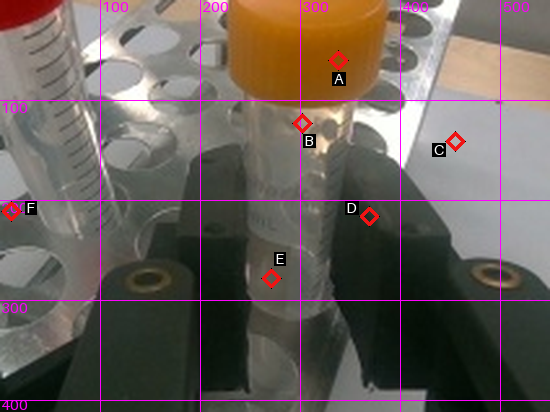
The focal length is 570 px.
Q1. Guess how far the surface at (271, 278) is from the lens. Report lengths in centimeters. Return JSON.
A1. {"answer_cm": 9.0}

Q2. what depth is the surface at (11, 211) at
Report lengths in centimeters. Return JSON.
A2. {"answer_cm": 11.8}

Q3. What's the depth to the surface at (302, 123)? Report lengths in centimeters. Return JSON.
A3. {"answer_cm": 6.9}

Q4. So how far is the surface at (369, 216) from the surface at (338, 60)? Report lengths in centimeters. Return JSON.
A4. {"answer_cm": 2.6}

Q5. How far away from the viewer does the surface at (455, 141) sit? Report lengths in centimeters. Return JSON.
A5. {"answer_cm": 27.3}

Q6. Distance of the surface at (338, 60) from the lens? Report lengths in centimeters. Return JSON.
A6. {"answer_cm": 6.2}

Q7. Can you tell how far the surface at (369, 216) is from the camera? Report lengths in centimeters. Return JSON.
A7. {"answer_cm": 8.0}

